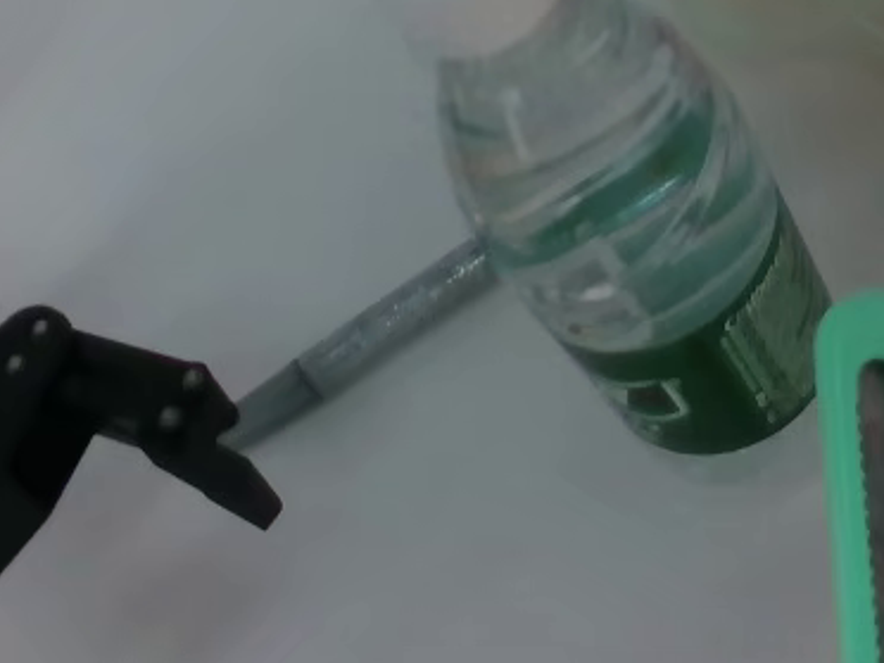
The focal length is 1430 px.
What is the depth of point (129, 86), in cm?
54.4
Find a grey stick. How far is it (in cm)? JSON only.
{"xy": [374, 336], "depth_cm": 42.0}
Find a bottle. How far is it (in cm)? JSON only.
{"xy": [623, 212], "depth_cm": 26.9}
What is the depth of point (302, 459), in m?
0.422
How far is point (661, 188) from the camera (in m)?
0.270
